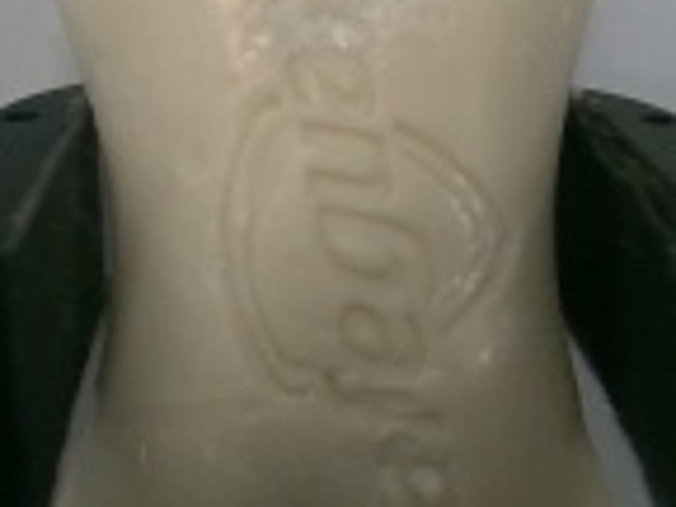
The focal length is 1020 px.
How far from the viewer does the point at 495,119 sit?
84mm

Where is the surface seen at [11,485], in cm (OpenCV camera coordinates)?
(-2.5, 1.7, 7.6)

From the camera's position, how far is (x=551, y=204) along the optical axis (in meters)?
0.091

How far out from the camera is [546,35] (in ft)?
0.287

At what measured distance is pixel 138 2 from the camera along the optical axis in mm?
82

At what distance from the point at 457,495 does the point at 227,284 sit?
0.024 meters

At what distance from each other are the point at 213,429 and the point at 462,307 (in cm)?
2.2

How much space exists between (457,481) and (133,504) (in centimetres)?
2.6

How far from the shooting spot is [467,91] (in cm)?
8.3

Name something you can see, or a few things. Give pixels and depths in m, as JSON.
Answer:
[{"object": "cream soap bar", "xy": [335, 265], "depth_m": 0.081}]

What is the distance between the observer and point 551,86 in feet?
0.292

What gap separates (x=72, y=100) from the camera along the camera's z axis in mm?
91

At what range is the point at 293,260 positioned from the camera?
8.1cm

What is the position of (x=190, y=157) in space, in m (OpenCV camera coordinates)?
(-0.012, -0.008, 0.082)

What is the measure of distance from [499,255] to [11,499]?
0.043 m
